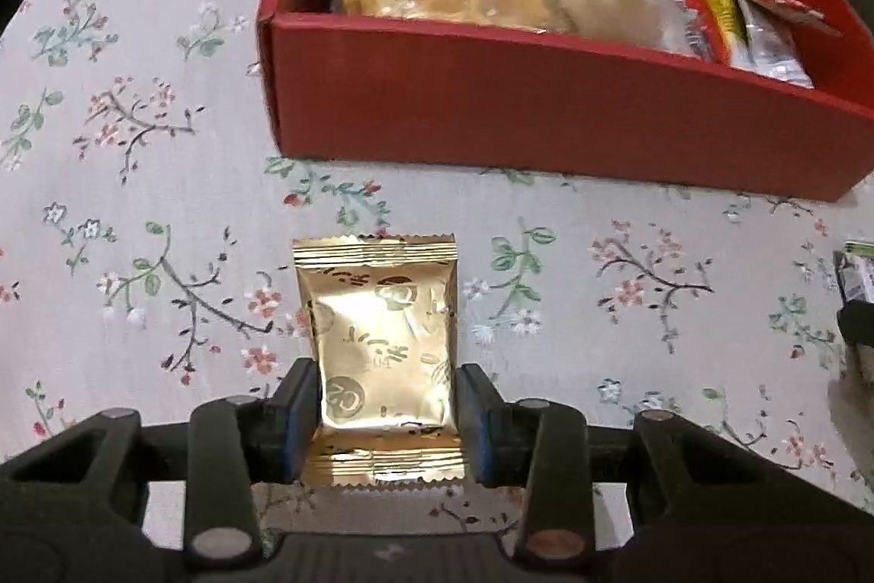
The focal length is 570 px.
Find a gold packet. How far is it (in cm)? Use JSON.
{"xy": [376, 297], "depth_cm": 16.2}
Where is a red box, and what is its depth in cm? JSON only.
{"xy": [355, 86], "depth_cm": 17.0}
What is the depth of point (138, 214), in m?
0.192
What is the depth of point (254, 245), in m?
0.191
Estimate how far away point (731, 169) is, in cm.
20.5
